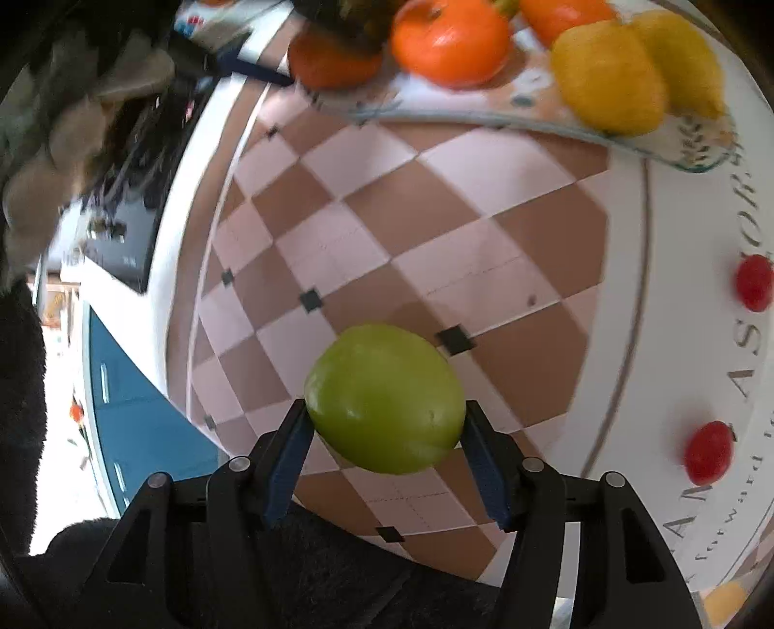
**Not the length, the width: how wide is the green apple at [385, 400]?**
roughly 5.8cm

**Please report the distance between the lens and the green apple at [385, 400].**
roughly 9.4cm

